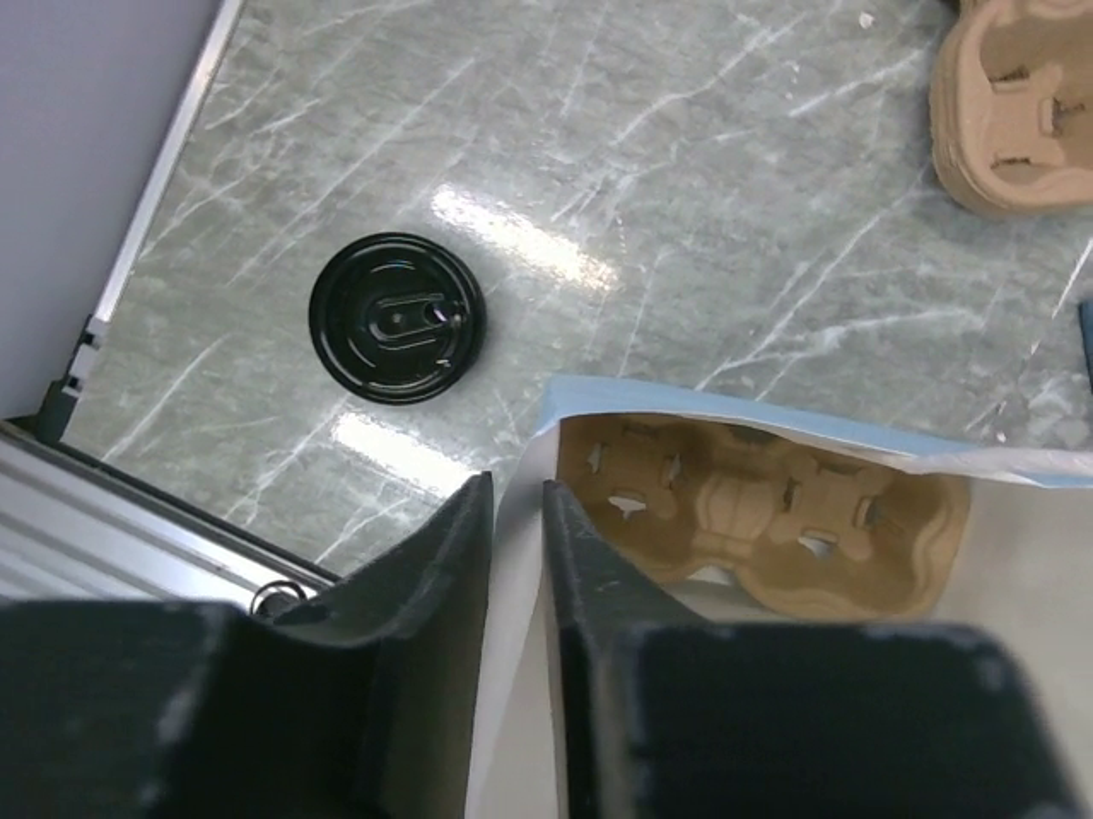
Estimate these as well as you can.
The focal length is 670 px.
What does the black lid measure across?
Close to 8.8 centimetres.
